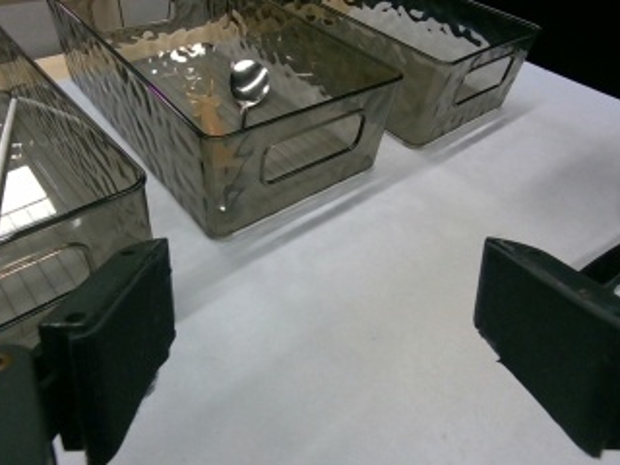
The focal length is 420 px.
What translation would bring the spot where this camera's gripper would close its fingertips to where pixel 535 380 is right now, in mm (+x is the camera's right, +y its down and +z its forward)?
(37, 20, -35)

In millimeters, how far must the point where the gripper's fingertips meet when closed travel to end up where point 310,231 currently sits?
165

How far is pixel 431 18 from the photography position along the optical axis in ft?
1.500

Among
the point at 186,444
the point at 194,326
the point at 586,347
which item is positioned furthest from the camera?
the point at 194,326

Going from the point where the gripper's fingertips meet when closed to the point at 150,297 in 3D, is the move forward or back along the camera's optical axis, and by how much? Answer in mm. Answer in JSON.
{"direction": "back", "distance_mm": 33}

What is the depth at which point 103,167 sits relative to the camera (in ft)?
0.724

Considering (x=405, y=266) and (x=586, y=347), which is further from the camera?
(x=405, y=266)

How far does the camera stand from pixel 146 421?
0.598 ft

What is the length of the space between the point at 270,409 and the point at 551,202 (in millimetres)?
270

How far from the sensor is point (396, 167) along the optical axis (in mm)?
341

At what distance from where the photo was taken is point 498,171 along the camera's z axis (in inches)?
13.93

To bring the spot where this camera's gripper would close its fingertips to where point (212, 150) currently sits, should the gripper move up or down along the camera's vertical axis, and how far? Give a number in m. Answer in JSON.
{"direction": "up", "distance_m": 0.049}

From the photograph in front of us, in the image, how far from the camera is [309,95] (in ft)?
1.193

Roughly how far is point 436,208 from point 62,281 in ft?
0.813

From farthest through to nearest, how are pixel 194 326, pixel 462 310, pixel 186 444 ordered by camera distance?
1. pixel 462 310
2. pixel 194 326
3. pixel 186 444

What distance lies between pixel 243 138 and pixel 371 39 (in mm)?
185

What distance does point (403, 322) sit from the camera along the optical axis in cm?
23.8

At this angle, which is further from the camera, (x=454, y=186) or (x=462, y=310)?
(x=454, y=186)

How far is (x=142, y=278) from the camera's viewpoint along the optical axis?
7.8 cm

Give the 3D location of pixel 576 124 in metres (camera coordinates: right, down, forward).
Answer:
(0.266, -0.108, 0.429)

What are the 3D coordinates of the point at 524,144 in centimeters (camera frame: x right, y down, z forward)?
(19.5, -8.0, 39.0)

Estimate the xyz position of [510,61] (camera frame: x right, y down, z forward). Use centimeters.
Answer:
(17.9, -15.3, 38.1)

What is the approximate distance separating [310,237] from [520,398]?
14.5 centimetres

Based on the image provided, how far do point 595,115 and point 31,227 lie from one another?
20.23 inches

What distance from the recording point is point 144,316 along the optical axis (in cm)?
7.8

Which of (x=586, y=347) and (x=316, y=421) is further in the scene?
(x=316, y=421)

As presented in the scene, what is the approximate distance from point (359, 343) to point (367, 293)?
0.114 ft
